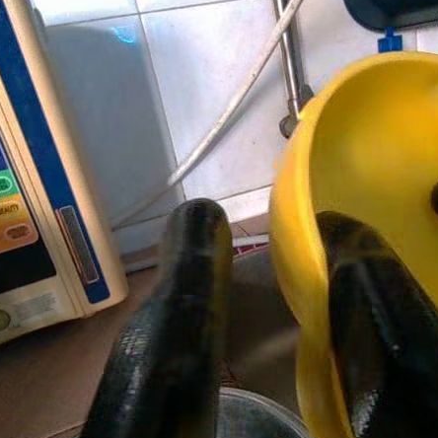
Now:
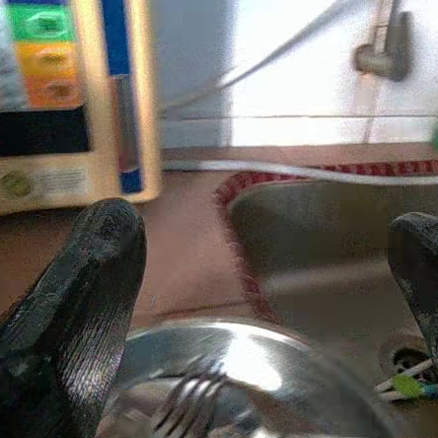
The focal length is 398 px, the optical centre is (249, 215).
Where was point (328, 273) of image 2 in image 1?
hidden
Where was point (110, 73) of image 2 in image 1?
[55, 208]
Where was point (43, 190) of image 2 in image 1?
[21, 319]
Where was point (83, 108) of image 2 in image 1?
[39, 241]
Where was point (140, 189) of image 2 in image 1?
[106, 295]
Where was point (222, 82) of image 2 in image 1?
[171, 181]
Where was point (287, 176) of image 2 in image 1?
[247, 246]
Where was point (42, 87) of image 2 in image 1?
[1, 234]
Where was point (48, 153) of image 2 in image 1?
[18, 286]
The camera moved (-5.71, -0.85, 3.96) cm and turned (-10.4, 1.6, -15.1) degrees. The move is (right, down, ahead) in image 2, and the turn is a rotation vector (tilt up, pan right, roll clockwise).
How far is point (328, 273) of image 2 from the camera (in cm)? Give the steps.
Match in image 1: hidden, so can't triangulate
Depth ≈ 51.3 cm
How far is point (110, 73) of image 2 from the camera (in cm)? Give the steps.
Match in image 1: (55, 208)
Lens distortion: small
Without the rotation = (55, 208) rotated by (10.4, -1.6, 15.1) degrees = (53, 80)
Disparity in x = 53 − 110 = -57 px
Pixels from centre = 53 − 249 = -196 px
Depth = (focal length × move right − pixels from centre × move ahead) / disparity = (398 × (-5.71) − (-196) × 3.96) / (-57) = (-2272.58 − (-776.16)) / (-57) = -1496.42 / (-57) = 26.3 cm
